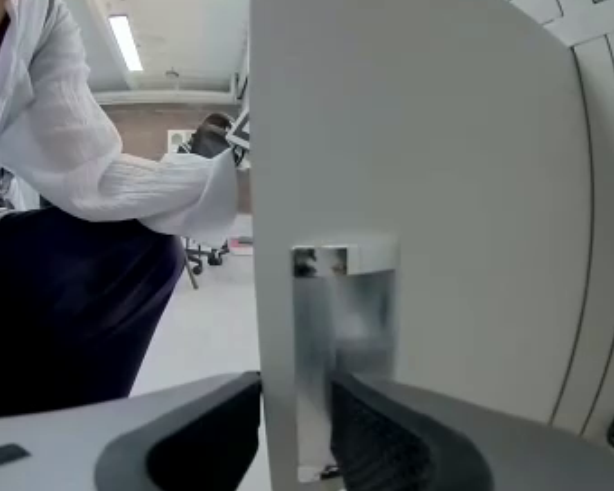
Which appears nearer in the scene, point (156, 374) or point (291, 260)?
point (291, 260)

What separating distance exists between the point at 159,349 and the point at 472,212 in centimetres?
82.6

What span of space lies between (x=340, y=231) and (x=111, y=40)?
4005 mm

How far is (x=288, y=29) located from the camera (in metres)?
0.099

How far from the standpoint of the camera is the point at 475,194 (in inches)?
4.36

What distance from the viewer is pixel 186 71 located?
12.329ft

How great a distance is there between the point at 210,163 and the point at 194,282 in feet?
3.692

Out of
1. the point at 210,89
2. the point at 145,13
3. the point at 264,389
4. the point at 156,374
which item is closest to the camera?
the point at 264,389

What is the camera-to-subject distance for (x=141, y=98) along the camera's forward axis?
3.739 metres

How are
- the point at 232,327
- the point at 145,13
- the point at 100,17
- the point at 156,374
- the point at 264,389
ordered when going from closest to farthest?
the point at 264,389
the point at 156,374
the point at 232,327
the point at 100,17
the point at 145,13

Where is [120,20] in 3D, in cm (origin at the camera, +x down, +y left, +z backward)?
(-233.0, 189.9, -197.3)

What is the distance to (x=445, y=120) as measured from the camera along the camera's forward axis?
0.355 feet

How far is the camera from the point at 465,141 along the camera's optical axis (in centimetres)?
10.9

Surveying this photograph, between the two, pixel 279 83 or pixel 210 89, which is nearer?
pixel 279 83

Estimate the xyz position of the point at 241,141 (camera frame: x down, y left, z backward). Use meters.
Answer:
(-0.102, 0.064, -0.254)

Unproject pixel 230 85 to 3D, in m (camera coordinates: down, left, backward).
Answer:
(-2.818, 1.327, -4.284)

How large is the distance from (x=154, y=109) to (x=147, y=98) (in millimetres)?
231

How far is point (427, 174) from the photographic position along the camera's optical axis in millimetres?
109

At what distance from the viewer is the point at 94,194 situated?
258mm

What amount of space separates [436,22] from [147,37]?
4.287 m

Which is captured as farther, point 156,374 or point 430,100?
point 156,374

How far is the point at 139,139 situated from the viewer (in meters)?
3.892

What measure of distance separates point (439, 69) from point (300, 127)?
0.239 feet
